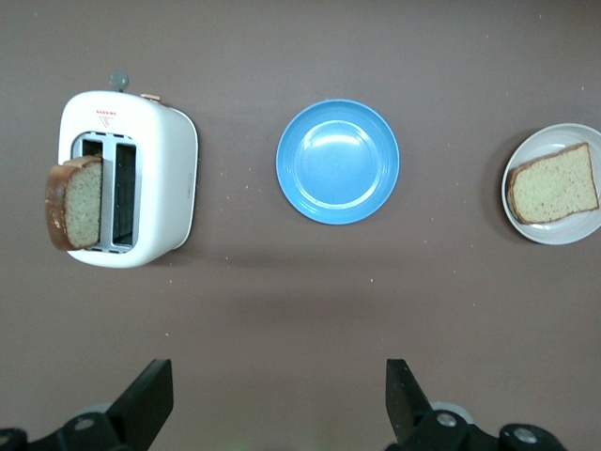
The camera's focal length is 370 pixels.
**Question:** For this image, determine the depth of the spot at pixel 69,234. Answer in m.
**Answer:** 0.398

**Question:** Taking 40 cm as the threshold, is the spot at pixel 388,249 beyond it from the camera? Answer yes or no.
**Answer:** Yes

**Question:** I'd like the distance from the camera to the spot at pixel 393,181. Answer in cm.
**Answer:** 58.9

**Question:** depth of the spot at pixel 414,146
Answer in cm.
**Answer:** 60.5

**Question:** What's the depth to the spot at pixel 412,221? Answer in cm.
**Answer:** 62.6

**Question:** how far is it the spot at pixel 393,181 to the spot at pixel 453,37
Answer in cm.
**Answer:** 24.9

